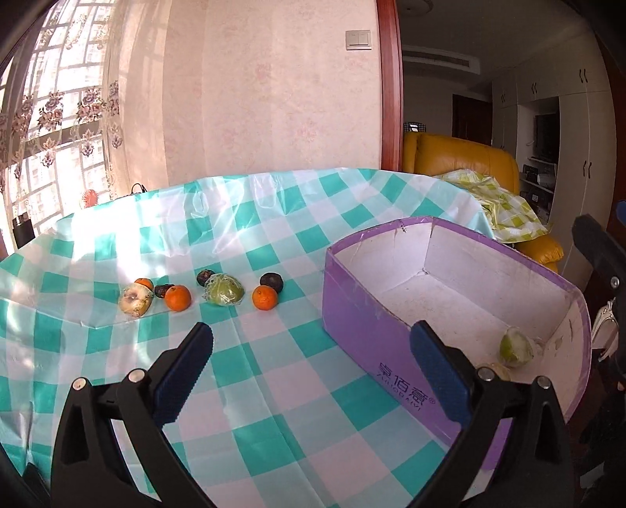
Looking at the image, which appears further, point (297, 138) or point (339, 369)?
point (297, 138)

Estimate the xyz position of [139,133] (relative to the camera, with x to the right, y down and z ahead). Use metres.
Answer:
(-0.752, -0.537, 0.750)

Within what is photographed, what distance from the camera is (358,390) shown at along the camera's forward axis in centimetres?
23.2

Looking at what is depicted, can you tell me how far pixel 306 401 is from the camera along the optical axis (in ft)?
0.726

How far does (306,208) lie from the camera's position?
0.547m

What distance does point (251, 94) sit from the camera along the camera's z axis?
2.552 feet

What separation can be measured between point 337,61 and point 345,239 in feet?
2.421

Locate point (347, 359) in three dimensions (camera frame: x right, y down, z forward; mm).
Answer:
(43, 124, 272)

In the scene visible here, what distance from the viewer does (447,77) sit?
305.3cm

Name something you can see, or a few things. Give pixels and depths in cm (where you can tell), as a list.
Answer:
- purple box [360,313]: 21.9 cm
- pale wrapped fruit [135,300]: 31.4 cm
- green wrapped fruit [515,347]

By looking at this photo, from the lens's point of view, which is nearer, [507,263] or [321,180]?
[507,263]

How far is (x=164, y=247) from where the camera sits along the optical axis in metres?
0.432

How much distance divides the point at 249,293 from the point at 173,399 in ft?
1.078

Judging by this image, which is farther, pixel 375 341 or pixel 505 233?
pixel 505 233

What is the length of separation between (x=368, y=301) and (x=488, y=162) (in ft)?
4.675

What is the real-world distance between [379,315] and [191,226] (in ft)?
1.384

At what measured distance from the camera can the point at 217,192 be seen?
474 mm

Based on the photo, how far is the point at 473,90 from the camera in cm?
299.0
